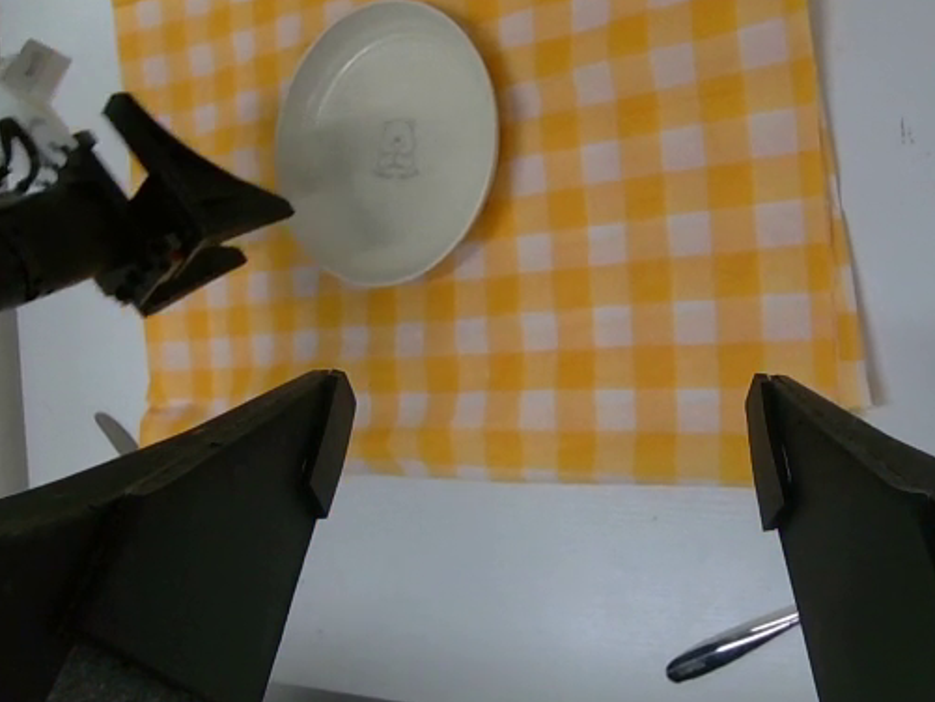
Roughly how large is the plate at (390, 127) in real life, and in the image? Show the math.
Actual size ≈ 19.8 cm
Opposite edges: (387, 0), (387, 284)
Size in the image = 284 - 0 = 284 px
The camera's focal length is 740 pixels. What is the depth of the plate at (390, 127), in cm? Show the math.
Depth = focal length × actual size / size in the image = 740 × 19.8 / 284 = 51.6 cm
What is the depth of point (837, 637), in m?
0.106
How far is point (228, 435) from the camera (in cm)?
10.6
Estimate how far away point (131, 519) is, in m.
0.081
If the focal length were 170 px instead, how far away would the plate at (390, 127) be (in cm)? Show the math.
Depth = focal length × actual size / size in the image = 170 × 19.8 / 284 = 11.9 cm
